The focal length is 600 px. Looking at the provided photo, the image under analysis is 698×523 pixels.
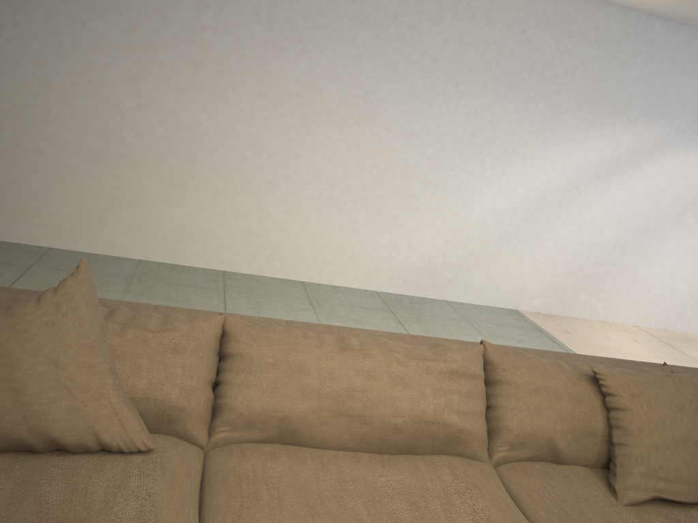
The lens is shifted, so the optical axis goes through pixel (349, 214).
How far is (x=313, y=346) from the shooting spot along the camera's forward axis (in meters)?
1.64

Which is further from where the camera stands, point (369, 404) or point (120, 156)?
point (120, 156)

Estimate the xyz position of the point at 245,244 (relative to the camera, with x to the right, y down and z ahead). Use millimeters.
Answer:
(-757, 219, 4387)

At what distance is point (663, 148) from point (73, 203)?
15.0 feet

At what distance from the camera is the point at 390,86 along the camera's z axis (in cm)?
438

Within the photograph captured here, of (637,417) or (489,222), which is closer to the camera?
(637,417)

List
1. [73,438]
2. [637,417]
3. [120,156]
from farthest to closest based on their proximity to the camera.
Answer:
[120,156] → [637,417] → [73,438]

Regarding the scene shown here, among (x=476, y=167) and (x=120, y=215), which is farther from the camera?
(x=476, y=167)

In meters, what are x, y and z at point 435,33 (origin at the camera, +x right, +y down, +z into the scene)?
(0.63, -1.32, 4.37)

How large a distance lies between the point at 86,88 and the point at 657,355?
4466 mm

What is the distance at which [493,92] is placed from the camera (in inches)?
179

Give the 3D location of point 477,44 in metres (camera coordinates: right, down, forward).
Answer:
(0.95, -1.25, 4.46)

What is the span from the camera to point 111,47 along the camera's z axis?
12.9 ft

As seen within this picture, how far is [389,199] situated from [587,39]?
77.2 inches

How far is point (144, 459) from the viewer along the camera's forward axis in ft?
4.54

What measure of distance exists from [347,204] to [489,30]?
1.66 meters

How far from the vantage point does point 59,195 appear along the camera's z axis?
4059mm

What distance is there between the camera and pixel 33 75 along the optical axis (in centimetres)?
388

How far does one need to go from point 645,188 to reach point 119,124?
4.13 metres

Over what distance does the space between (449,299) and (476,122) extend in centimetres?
142

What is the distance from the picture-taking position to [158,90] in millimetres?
4057

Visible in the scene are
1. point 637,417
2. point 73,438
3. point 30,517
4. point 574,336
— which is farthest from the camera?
point 574,336

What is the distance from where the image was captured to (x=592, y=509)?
157cm
